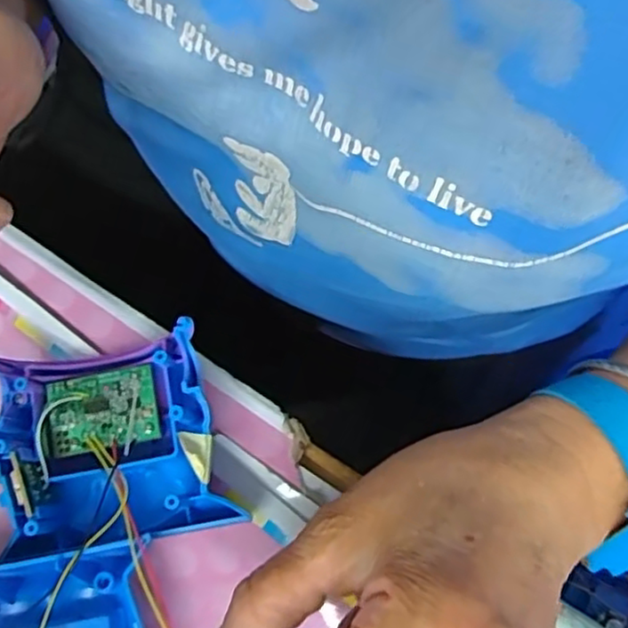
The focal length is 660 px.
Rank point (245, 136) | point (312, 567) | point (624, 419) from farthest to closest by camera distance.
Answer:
point (245, 136), point (624, 419), point (312, 567)

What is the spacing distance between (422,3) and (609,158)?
0.211ft

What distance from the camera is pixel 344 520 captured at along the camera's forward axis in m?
0.20

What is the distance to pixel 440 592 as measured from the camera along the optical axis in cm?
16.7

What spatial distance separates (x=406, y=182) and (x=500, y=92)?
0.04m

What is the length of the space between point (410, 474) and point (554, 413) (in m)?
0.06

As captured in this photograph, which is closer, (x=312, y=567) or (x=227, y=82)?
(x=312, y=567)

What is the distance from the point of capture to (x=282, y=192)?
0.28m

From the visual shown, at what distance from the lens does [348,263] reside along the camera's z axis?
0.892 ft

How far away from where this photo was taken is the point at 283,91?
23.0cm

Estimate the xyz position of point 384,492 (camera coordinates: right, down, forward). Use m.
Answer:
(0.022, 0.056, 0.206)

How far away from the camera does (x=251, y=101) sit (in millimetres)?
240

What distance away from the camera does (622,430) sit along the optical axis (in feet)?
0.74

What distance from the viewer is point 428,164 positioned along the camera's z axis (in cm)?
20.8

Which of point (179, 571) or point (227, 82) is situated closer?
point (227, 82)

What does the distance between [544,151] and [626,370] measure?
101 mm

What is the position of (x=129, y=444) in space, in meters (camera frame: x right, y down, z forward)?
(-0.072, 0.051, 0.257)

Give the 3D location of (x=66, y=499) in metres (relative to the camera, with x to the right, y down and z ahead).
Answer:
(-0.097, 0.073, 0.258)

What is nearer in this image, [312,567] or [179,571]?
[312,567]

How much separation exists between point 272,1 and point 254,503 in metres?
0.18

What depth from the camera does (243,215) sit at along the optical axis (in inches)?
12.18

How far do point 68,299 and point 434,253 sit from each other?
16.5 centimetres

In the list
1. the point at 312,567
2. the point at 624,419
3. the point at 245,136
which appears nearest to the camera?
the point at 312,567
